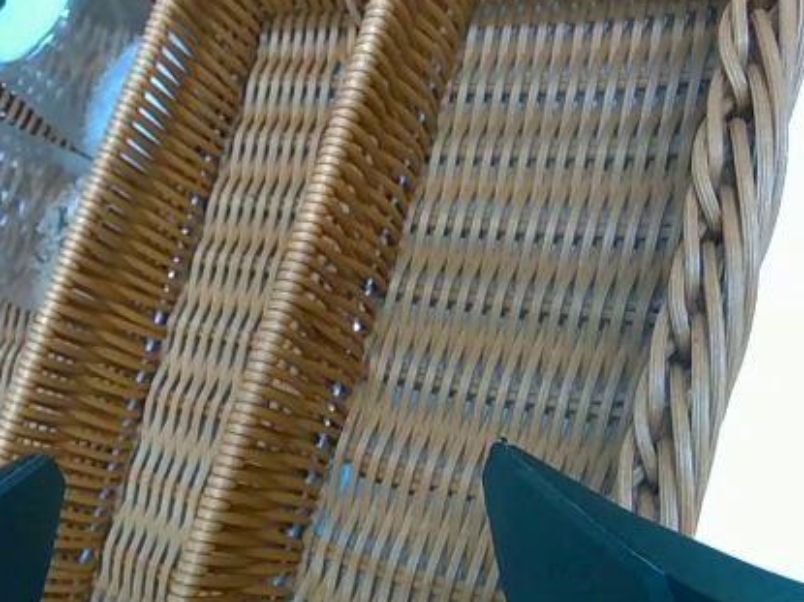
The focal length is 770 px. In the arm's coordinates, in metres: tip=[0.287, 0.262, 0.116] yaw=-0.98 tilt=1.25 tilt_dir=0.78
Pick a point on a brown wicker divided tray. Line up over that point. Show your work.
Brown wicker divided tray: at (432, 196)
Where the gripper would land: (426, 518)
Offset right in the image ≈ 0.011 m
Offset up in the image ≈ 0.100 m
Image right, in the arm's axes = (cos(yaw), sin(yaw)) = (cos(-0.98), sin(-0.98)) = (0.557, -0.830)
Image up, in the arm's axes = (-sin(yaw), cos(yaw)) = (0.830, 0.557)
Move = offset right × image right + offset up × image up = 0.011 × (0.557, -0.830) + 0.100 × (0.830, 0.557) = (0.089, 0.047) m
Goal = tip + move = (0.287, 0.262) + (0.089, 0.047) = (0.376, 0.309) m
Length of the move = √(0.089² + 0.047²) = 0.101 m
Lined up to begin with (within 0.02 m)? 0.101 ≥ 0.02, so no
